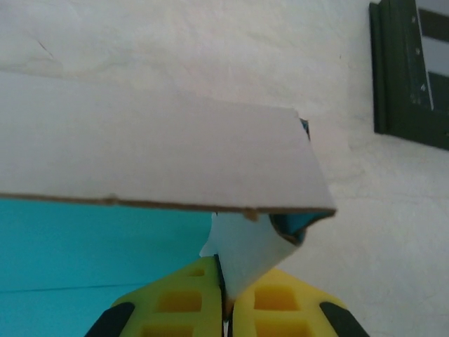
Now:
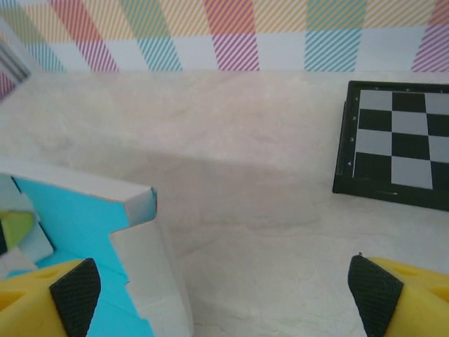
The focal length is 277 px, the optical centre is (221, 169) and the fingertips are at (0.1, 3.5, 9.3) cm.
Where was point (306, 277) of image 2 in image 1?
[360, 269]
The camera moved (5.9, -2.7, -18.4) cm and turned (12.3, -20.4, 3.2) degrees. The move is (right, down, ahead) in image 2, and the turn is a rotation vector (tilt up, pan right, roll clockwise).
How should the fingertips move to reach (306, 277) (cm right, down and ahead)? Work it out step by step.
Match in image 1: (360, 269)
Lens distortion: small
Without the rotation = (360, 269) rotated by (-12.3, 20.4, -3.2) degrees = (565, 379)
Parallax in x = 565 - 306 = 259 px
Pixels from centre = 565 - 221 = 344 px
Depth = (focal length * move right - pixels from centre * move ahead) / parallax = (277 * 5.9 - 344 * (-18.4)) / 259 = (1634.3 - (-6329.6)) / 259 = 7963.9 / 259 = 30.7 cm
Right of the camera ≈ 9.5 cm
Down from the camera ≈ 12.1 cm
Offset = (right, down, depth) - fingertips = (9.5, 12.1, 30.7) - (0.1, 3.5, 9.3) = (9.4, 8.6, 21.4) cm
Would the fingertips close on that exact spot? no
